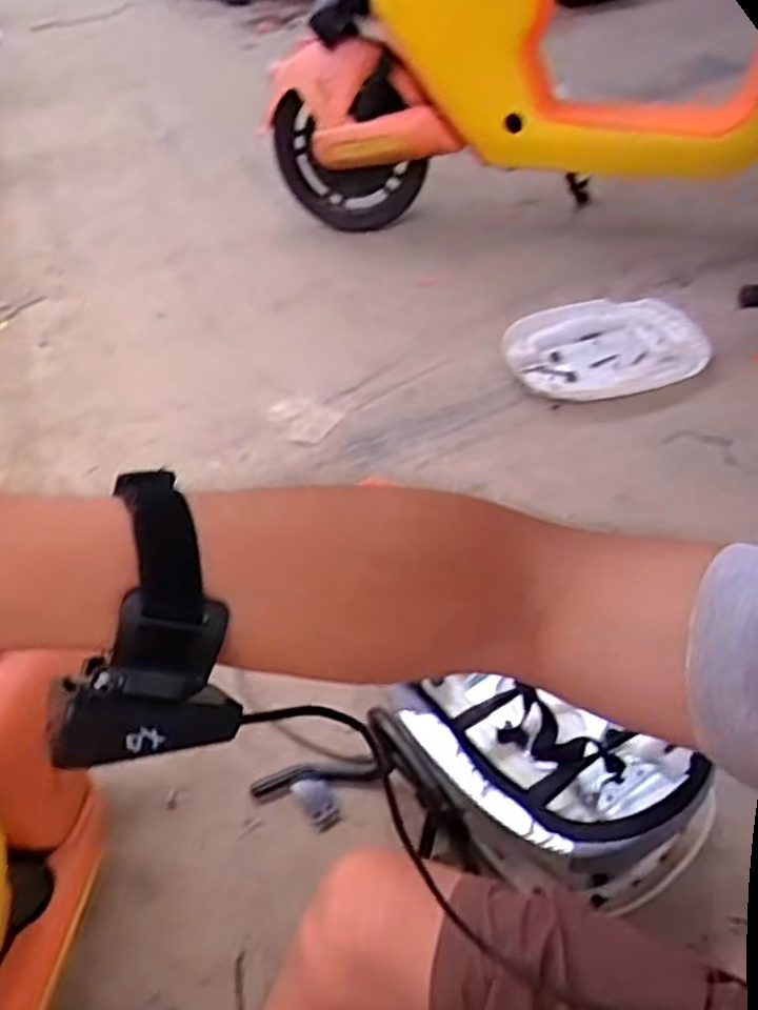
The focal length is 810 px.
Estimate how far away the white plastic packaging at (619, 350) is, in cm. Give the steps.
Edges: (505, 363), (703, 331)
True span ≈ 37.5 cm
Span in pixels = √((703 - 505)² + (363 - 331)²) = 201 px
Distance = focal length × true span / span in pixels = 810 × 37.5 / 201 = 151.1 cm
